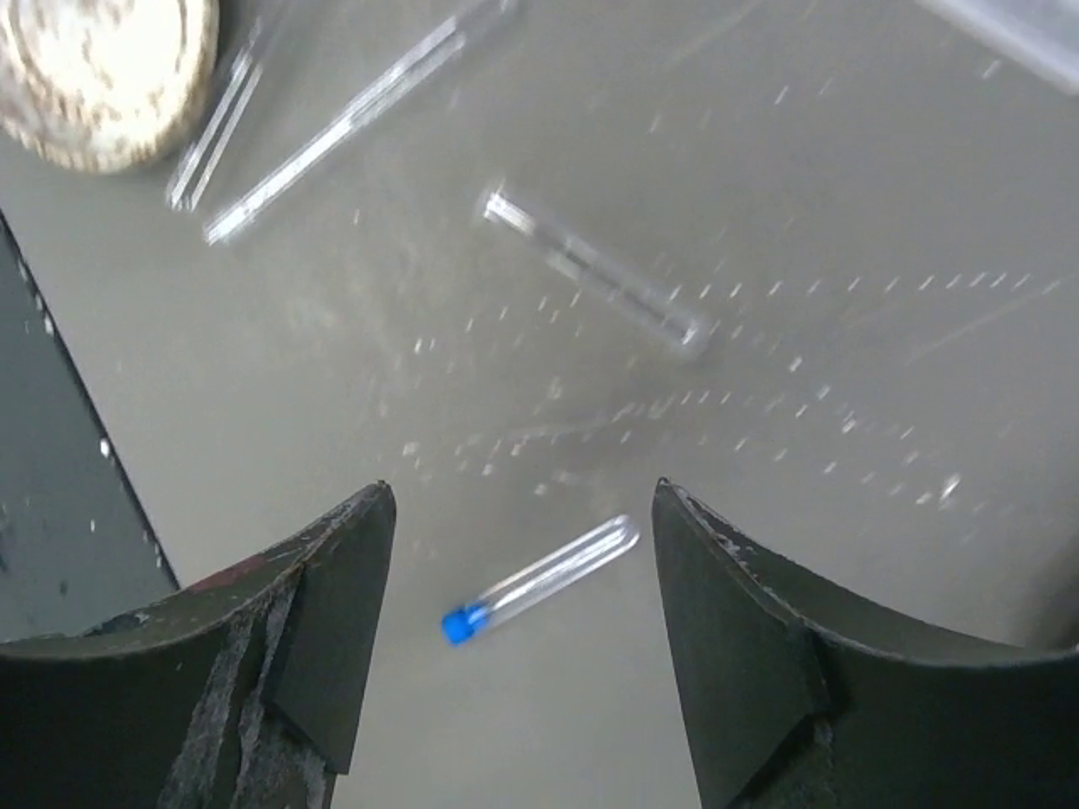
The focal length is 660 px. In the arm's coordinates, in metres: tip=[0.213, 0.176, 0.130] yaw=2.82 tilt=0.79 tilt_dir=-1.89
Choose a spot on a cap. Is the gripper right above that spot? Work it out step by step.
Cap: at (466, 619)
Where the gripper would land: (526, 435)
Offset right in the image ≈ -0.023 m
Offset up in the image ≈ -0.075 m
Image right, in the arm's axes = (cos(yaw), sin(yaw)) = (cos(2.82), sin(2.82)) = (-0.949, 0.316)
Image up, in the arm's axes = (-sin(yaw), cos(yaw)) = (-0.316, -0.949)
Move = offset right · image right + offset up · image up = -0.023 · (-0.949, 0.316) + (-0.075) · (-0.316, -0.949) = (0.046, 0.064) m
Target = tip + move = (0.213, 0.176) + (0.046, 0.064) = (0.259, 0.240) m
Distance to move = √(0.046² + 0.064²) = 0.079 m
Lined up (within 0.02 m)? 0.079 ≥ 0.02, so no
